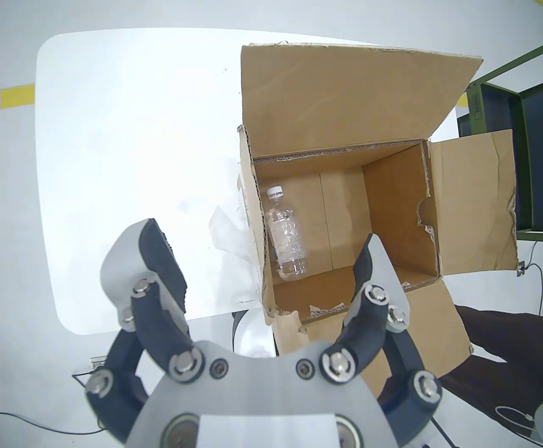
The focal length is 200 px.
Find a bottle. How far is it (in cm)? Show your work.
Position in the image: (283, 228)
Edges: (274, 186), (296, 279)
Apparent span = √((296 − 274)² + (279 − 186)²) = 96 px
True span ≈ 18.8 cm
Depth = focal length × true span ÷ apparent span = 200 × 18.8 ÷ 96 = 39.2 cm
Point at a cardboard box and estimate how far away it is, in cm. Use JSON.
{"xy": [338, 126], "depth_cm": 25.2}
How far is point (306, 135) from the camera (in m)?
0.251
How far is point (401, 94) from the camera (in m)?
0.232
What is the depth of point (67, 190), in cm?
35.7
